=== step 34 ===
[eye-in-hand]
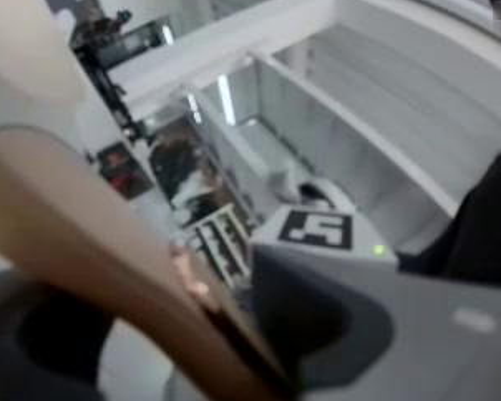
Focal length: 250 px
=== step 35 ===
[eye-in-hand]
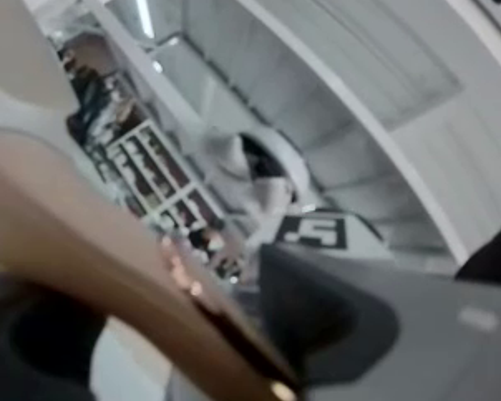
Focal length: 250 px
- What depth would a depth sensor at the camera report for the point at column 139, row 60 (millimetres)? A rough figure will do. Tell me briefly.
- The depth is 564 millimetres.
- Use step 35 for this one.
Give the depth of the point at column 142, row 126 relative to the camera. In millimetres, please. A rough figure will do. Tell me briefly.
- It's about 5013 millimetres away.
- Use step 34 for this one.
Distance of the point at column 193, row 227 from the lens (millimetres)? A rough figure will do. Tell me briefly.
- Roughly 5794 millimetres.
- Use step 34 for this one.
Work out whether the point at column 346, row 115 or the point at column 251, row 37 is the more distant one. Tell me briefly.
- The point at column 251, row 37 is farther.
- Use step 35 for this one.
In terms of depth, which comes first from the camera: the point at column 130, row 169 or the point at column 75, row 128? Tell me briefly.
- I'd say the point at column 75, row 128.
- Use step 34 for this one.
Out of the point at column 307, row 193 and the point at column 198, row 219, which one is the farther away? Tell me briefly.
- It's the point at column 198, row 219.
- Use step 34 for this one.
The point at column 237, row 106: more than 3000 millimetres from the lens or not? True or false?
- True
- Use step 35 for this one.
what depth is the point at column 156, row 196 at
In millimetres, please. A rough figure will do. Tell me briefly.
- 5205 millimetres, roughly.
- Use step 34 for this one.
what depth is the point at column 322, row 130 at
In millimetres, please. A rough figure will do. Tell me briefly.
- Its depth is about 1161 millimetres.
